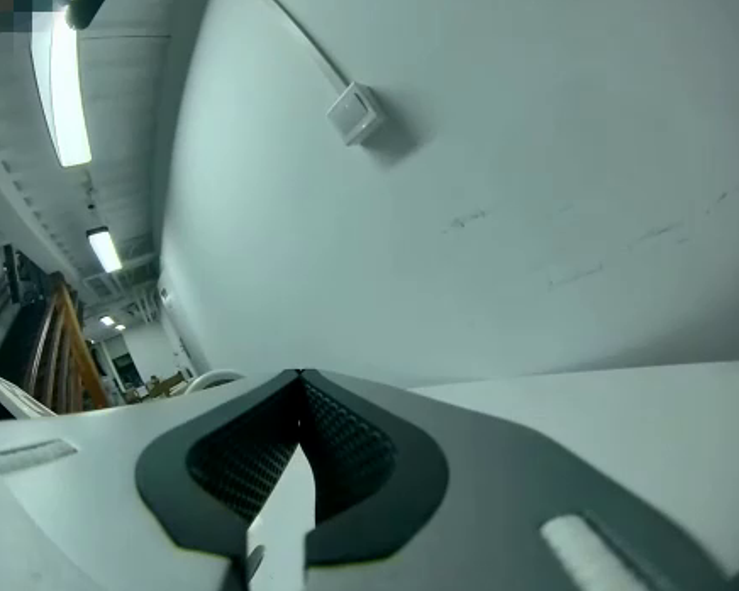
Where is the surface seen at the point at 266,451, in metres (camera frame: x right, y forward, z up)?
(-0.036, 0.089, -0.062)

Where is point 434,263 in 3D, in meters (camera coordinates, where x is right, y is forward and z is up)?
(0.118, 0.465, 0.056)

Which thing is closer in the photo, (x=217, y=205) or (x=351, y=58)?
(x=351, y=58)

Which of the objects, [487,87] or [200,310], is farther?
[200,310]

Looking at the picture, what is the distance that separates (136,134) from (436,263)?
2046mm

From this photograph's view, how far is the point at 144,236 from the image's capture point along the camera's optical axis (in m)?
2.432

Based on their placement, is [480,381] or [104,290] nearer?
[480,381]

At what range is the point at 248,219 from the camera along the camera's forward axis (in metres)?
0.781

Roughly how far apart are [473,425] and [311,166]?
0.583 meters

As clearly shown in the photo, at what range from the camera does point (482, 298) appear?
442 mm

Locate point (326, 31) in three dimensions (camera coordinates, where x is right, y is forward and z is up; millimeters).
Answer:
(-54, 339, 512)

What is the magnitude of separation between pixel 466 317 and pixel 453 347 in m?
0.077

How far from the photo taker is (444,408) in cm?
8.9

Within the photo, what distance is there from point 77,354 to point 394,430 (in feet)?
10.868

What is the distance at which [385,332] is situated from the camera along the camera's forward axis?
614mm

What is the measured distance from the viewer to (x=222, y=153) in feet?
2.365

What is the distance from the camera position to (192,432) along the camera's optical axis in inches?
2.44

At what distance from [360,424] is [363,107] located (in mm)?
443

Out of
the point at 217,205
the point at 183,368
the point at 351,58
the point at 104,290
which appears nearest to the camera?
the point at 351,58

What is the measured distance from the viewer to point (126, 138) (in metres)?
1.022

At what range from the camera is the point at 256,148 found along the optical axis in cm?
60.4

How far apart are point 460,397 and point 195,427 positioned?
0.501 meters

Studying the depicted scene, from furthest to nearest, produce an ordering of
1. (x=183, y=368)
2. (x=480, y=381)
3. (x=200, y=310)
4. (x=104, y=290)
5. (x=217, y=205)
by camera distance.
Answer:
(x=183, y=368)
(x=104, y=290)
(x=200, y=310)
(x=217, y=205)
(x=480, y=381)
